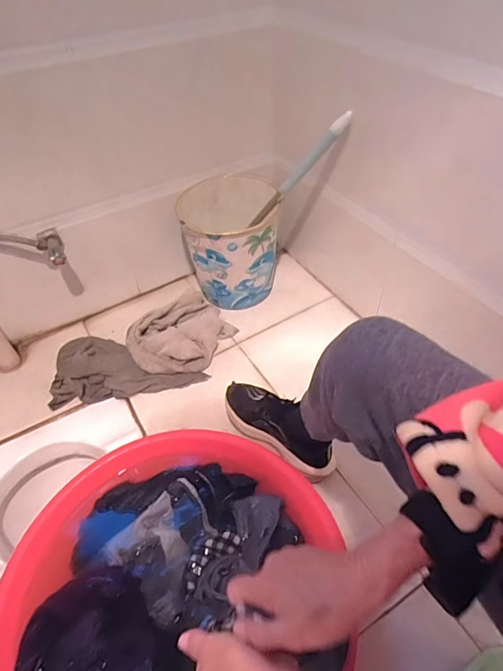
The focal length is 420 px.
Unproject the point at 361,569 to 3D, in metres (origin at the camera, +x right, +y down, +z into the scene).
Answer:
(0.084, 0.179, 0.323)

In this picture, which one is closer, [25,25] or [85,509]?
[85,509]

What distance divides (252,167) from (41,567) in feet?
3.277

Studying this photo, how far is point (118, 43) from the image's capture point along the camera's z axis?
0.840m

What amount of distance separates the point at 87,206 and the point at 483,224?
32.00 inches

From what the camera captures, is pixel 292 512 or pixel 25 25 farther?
pixel 25 25

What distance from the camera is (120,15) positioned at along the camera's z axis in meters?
0.807

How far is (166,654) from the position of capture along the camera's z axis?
0.555m

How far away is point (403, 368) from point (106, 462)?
0.515 m

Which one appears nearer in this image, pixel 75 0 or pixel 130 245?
pixel 75 0

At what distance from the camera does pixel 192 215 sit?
1.179 m

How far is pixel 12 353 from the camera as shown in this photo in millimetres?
1050

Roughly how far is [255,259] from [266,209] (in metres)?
0.124

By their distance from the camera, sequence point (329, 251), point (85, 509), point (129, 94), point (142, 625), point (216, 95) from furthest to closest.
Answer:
1. point (329, 251)
2. point (216, 95)
3. point (129, 94)
4. point (85, 509)
5. point (142, 625)

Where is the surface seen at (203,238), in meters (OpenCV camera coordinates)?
(-0.110, -0.220, 0.959)

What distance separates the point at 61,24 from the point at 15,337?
2.286 feet

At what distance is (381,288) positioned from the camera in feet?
3.179

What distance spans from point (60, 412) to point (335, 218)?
31.18 inches

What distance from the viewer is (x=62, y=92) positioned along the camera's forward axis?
805 mm

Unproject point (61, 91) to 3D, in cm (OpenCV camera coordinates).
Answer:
(-36.1, -46.3, 80.3)

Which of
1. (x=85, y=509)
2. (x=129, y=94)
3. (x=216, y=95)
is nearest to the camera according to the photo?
(x=85, y=509)

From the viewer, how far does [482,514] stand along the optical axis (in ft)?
0.998

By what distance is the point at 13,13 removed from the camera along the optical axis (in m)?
0.756
